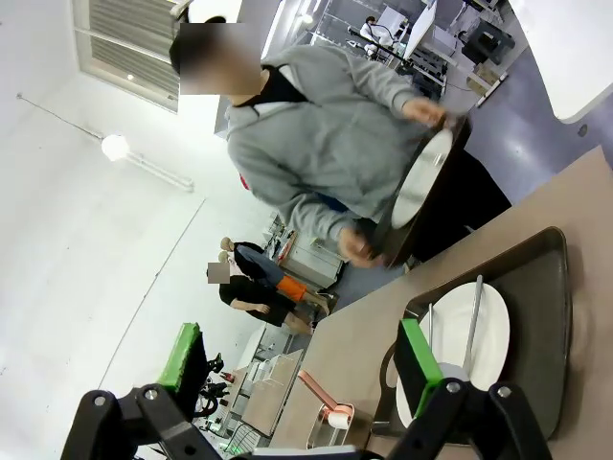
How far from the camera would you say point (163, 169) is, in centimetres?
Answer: It's about 519.0 cm away.
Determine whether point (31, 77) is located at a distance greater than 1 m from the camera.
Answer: yes
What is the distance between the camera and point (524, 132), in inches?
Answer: It's roughly 75.8 in from the lens.
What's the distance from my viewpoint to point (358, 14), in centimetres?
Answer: Somewhere near 490.4 cm.
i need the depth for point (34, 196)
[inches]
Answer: It's roughly 153.5 in from the lens.
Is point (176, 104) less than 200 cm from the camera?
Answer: no
